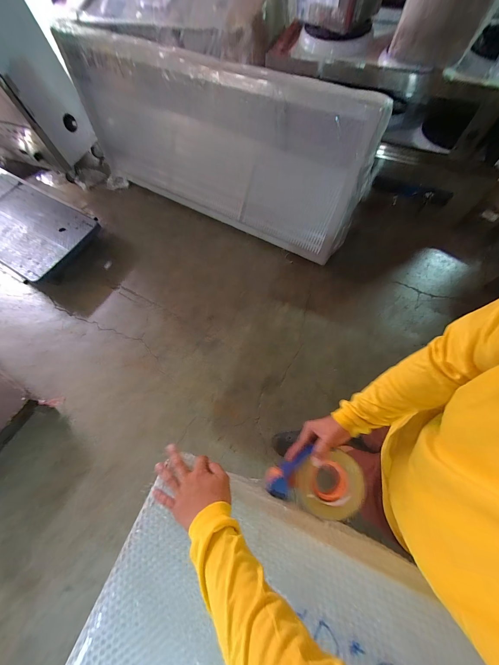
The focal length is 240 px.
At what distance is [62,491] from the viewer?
3.971 ft

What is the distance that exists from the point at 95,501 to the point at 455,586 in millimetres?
1479

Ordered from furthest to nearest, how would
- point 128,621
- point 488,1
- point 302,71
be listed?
point 302,71 → point 488,1 → point 128,621

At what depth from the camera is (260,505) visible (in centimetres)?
43.9

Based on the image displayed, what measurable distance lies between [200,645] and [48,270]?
1922mm

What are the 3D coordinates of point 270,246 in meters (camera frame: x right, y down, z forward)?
(0.141, -0.590, 1.651)

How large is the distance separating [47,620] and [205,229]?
2147 mm

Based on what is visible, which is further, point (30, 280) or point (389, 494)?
point (30, 280)

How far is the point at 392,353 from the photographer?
4.074 ft

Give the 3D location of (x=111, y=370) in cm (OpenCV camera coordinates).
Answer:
(-82.4, 22.8, 143.2)

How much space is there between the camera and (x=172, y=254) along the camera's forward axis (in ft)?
5.620

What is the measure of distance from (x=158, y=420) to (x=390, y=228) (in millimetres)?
1971

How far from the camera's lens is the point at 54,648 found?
3.139 feet

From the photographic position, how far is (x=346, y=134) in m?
1.101

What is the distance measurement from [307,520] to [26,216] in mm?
2422

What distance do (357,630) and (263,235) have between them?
1.713 meters

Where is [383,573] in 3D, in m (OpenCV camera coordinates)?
(0.217, 0.391, 0.389)

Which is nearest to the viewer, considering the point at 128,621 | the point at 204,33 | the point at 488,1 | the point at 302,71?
the point at 128,621

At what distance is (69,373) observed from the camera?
1436 millimetres

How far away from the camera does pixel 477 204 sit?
60.11 inches

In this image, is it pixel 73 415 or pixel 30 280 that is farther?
pixel 30 280

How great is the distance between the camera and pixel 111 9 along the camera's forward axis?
1646 mm
